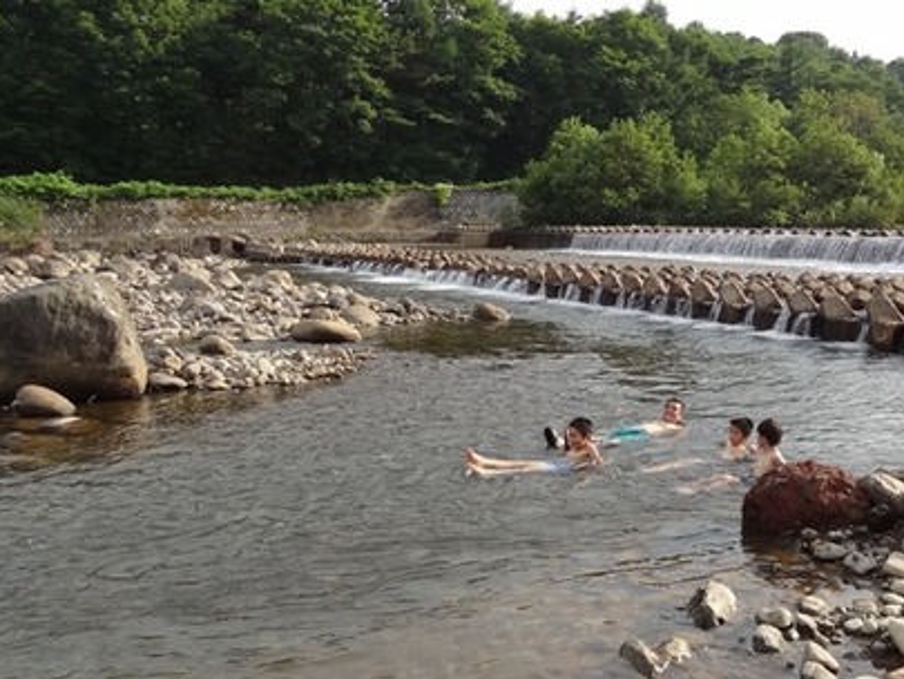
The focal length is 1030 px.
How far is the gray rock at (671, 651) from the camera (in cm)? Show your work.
Edge pixels: (655, 651), (691, 651)
Physical span ≈ 23.1 cm
Span in the image = 691 − 655 = 36 px
Distance from the camera = focal length × physical span / span in the image = 1030 × 23.1 / 36 = 660.9 cm
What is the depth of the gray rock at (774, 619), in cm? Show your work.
Edge pixels: (757, 612), (794, 622)
Physical span ≈ 25.9 cm
Span in the image = √((794 − 757)² + (622 − 612)²) = 38 px
Distance from the camera = focal length × physical span / span in the image = 1030 × 25.9 / 38 = 702.0 cm
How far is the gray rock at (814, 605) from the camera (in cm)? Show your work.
Edge pixels: (798, 600), (831, 611)
Physical span ≈ 23.6 cm
Span in the image = √((831 − 798)² + (611 − 600)²) = 35 px
Distance from the camera = focal length × physical span / span in the image = 1030 × 23.6 / 35 = 694.5 cm
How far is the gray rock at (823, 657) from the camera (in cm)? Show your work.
Edge pixels: (803, 650), (840, 665)
Physical span ≈ 24.2 cm
Span in the image = √((840 − 803)² + (665 − 650)²) = 40 px
Distance from the camera = focal length × physical span / span in the image = 1030 × 24.2 / 40 = 623.1 cm
